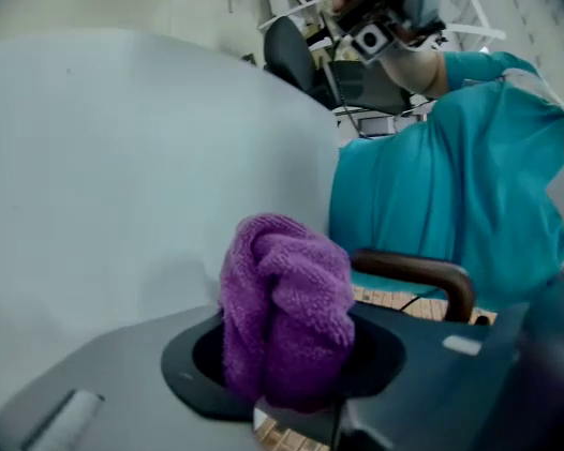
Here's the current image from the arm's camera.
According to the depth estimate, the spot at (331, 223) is 45.7 cm from the camera.
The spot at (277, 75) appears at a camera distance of 61.9 cm.
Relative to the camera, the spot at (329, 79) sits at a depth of 53.9 cm.
